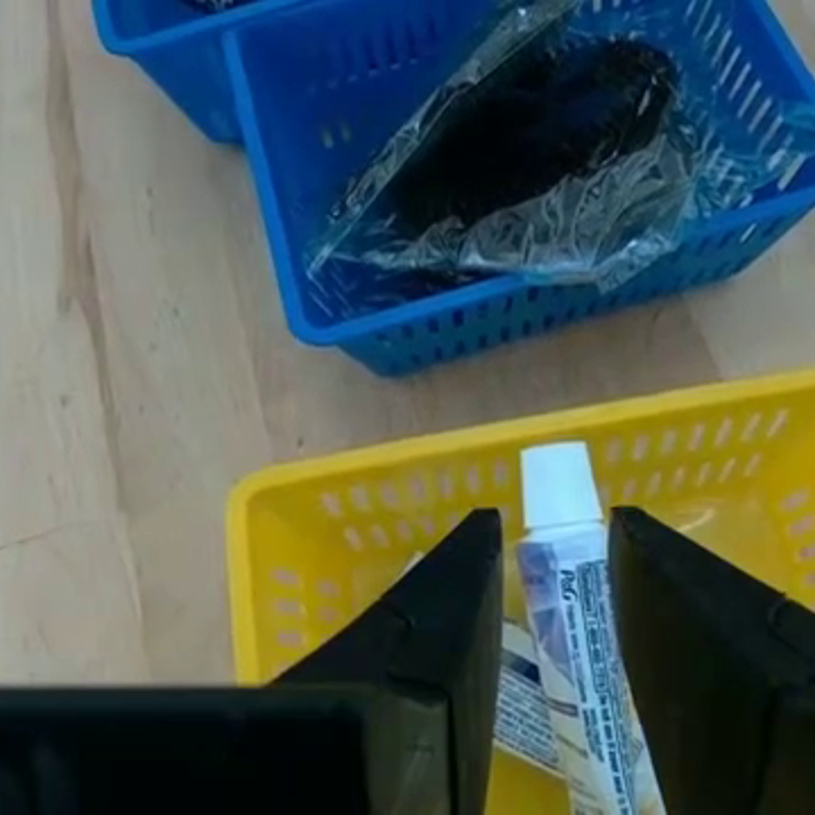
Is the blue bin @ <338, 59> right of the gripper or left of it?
Looks like left.
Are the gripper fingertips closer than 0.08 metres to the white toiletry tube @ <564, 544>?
Yep
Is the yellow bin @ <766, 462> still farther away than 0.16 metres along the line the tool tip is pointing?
Nope
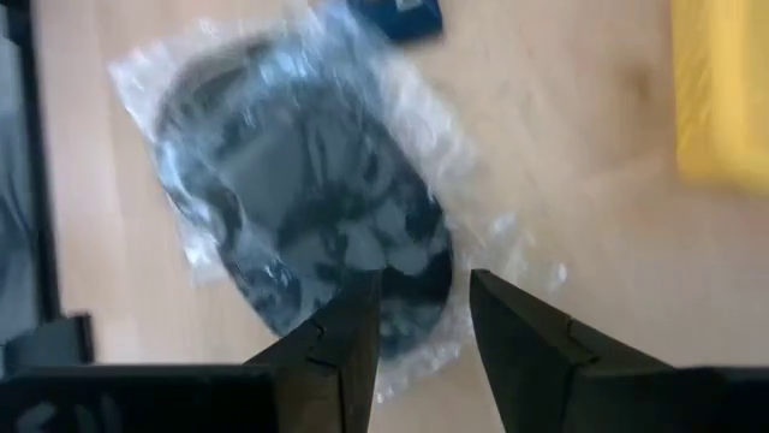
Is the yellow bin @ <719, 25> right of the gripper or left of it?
Looks like right.
